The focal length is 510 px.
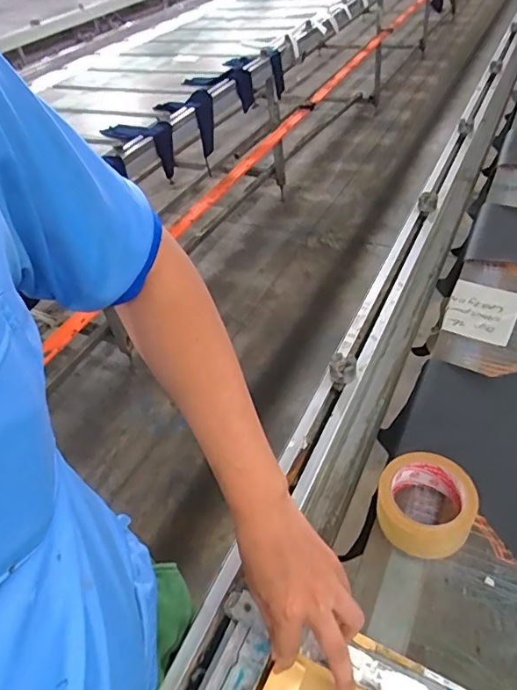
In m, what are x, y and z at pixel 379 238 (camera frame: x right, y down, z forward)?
(0.558, -0.489, 2.319)

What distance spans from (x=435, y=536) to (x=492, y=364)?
1.034ft

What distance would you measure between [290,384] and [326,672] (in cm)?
138.0

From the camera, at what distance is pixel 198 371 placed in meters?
0.422

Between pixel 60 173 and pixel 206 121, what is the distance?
143.8 centimetres

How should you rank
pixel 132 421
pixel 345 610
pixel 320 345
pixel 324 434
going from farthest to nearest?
pixel 320 345
pixel 132 421
pixel 324 434
pixel 345 610

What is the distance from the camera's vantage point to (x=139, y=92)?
6.205 ft

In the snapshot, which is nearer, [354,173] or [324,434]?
[324,434]

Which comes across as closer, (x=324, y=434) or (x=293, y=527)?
(x=293, y=527)

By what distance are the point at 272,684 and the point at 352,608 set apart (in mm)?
111

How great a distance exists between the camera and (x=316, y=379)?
69.55 inches

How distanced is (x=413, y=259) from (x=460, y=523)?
501 millimetres

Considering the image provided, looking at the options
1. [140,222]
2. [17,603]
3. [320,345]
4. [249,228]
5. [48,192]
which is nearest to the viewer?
[17,603]

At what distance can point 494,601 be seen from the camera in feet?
1.665

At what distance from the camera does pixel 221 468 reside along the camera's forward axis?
442mm

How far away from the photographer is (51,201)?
0.295 meters

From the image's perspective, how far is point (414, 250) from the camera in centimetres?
91.1

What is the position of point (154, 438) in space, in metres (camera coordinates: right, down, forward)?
(-0.338, 0.302, 1.648)

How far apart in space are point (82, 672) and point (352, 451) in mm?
450

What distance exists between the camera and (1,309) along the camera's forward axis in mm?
234

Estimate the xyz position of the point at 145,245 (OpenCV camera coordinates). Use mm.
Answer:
(-82, -72, 369)

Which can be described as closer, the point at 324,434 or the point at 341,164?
the point at 324,434

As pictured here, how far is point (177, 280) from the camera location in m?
0.420
